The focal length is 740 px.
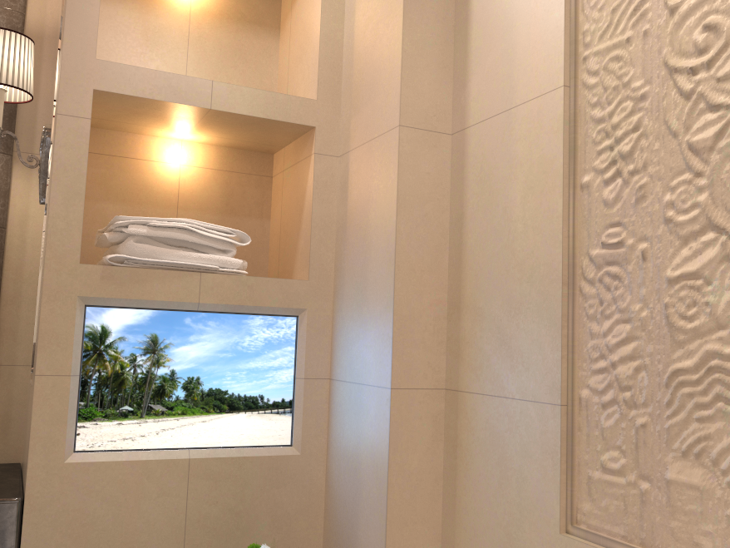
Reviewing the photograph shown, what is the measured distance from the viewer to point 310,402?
206cm

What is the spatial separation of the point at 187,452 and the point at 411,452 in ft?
1.94

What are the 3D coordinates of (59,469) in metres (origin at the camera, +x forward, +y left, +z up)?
(1.77, 0.73, -0.47)

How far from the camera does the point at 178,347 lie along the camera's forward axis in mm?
1927

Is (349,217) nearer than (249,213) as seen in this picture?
Yes

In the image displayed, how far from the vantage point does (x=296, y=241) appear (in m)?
2.19

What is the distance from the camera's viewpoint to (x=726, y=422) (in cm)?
113

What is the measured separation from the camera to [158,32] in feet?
7.59

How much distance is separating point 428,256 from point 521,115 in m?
0.41

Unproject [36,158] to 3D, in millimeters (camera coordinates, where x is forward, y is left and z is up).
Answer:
(2009, 897, 315)

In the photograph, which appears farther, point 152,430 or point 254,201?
point 254,201

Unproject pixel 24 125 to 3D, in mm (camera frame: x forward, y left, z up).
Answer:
(2238, 1035, 450)

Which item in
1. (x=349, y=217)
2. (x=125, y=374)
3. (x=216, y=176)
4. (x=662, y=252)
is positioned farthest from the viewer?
(x=216, y=176)

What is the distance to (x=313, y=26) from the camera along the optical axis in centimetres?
219

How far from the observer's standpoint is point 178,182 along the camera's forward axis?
90.9 inches

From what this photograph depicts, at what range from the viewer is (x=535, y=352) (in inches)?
59.4

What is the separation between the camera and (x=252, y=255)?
7.87 feet

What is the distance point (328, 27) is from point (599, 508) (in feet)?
4.93

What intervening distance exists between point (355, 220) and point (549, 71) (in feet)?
2.24

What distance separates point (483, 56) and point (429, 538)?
1.16 m

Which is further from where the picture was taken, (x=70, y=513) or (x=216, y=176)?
(x=216, y=176)

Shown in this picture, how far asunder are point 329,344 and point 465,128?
2.35 ft

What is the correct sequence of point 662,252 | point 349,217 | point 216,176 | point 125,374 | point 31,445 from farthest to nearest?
point 216,176 > point 349,217 > point 125,374 > point 31,445 > point 662,252
